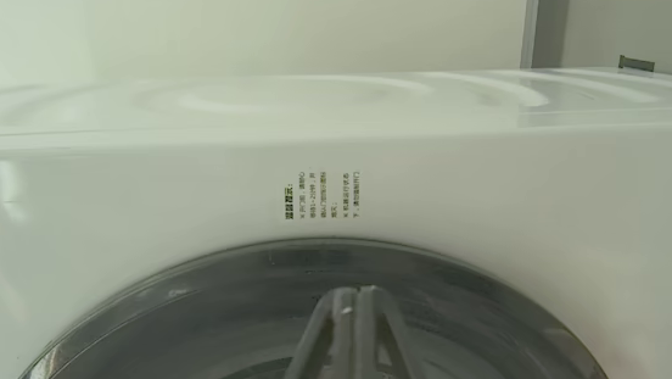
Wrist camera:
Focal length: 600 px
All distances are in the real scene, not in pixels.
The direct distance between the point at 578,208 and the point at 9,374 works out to 40.0cm.
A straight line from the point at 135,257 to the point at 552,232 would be 27.7cm long.
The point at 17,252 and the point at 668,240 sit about 43.9cm from each other.
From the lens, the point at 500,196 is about 40.0cm away.
